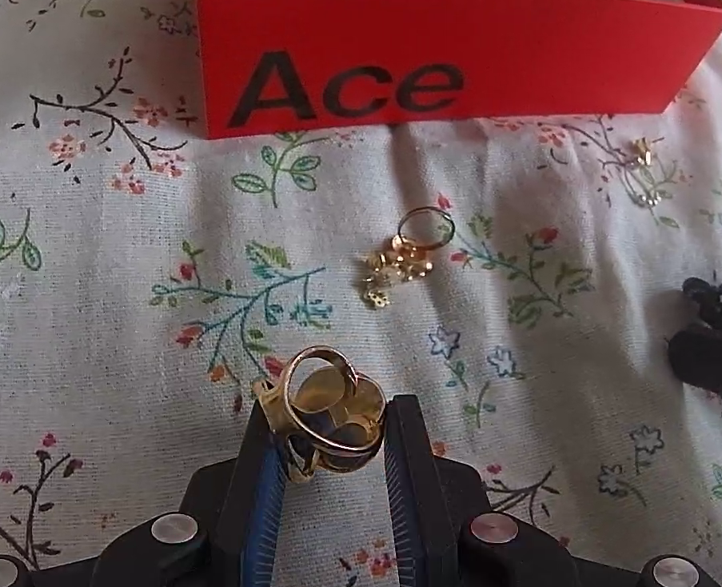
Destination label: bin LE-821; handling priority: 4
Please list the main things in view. Black gripper jaws, gold ring, other gold jewellery, red sign, floral cloth
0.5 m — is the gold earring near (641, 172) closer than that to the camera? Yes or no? yes
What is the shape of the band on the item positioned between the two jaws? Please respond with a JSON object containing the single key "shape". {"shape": "round"}
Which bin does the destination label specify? LE-821
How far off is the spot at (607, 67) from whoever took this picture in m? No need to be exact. ~0.18 m
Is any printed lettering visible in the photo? Yes, lettering is visible.
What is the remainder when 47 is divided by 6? The remainder is 5.
